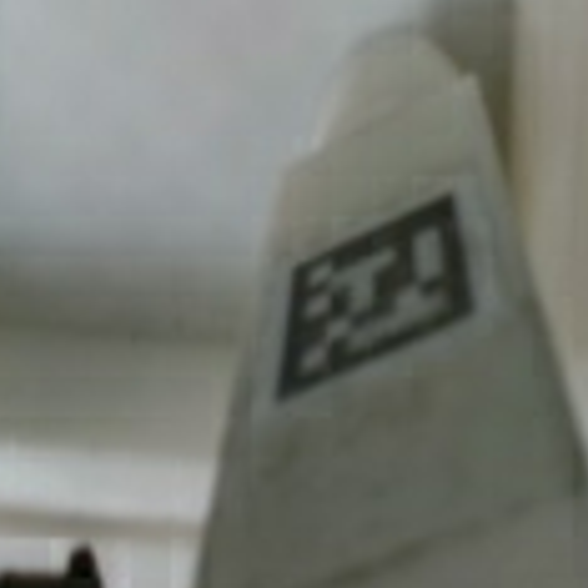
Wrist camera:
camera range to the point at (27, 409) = 14 cm
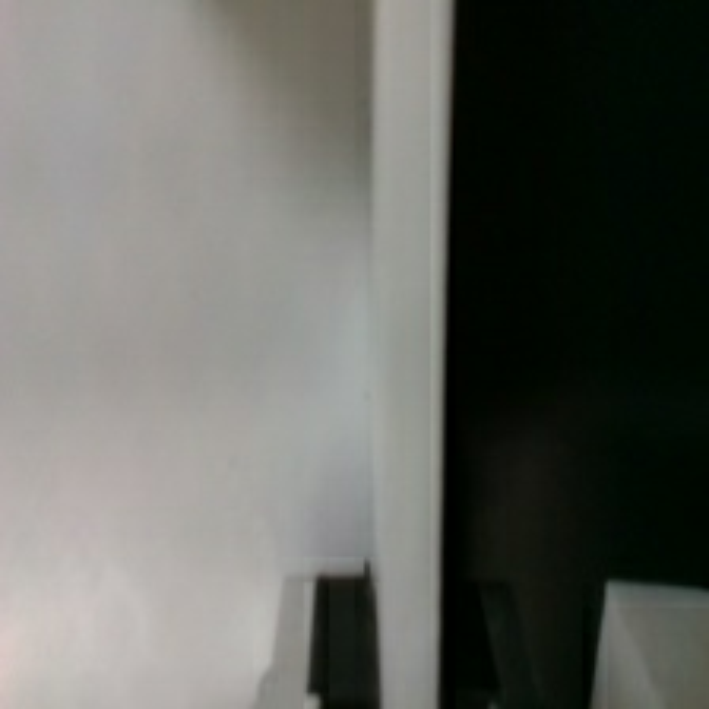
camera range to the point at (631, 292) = 8 cm
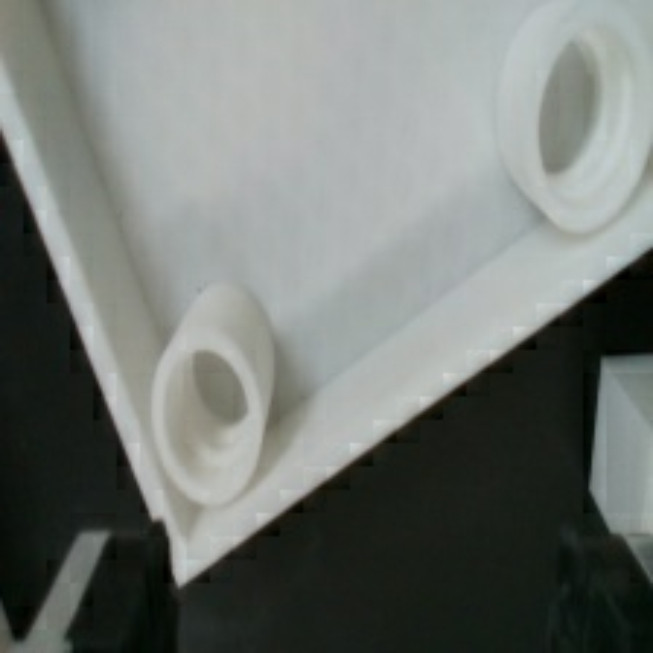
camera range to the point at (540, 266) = 14 cm
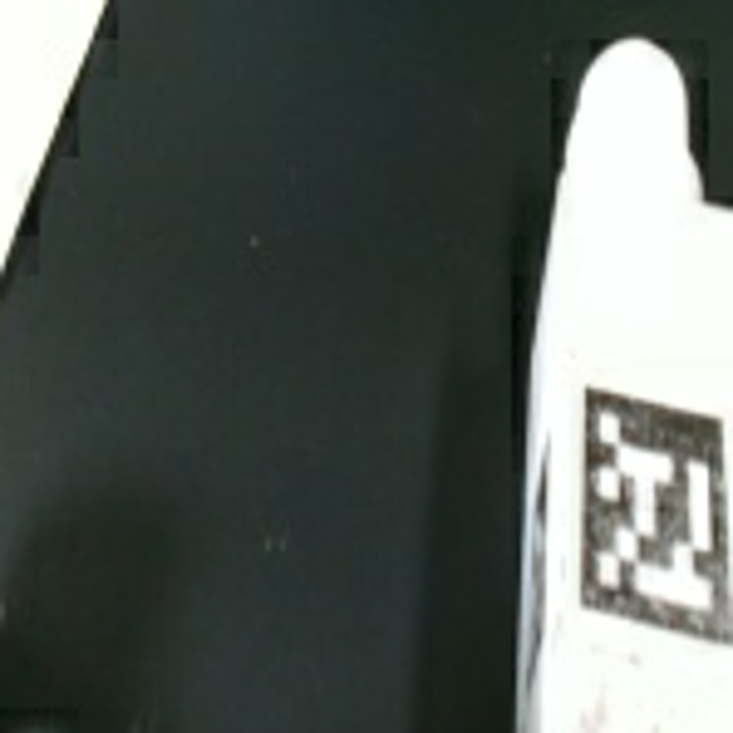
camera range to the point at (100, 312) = 15 cm
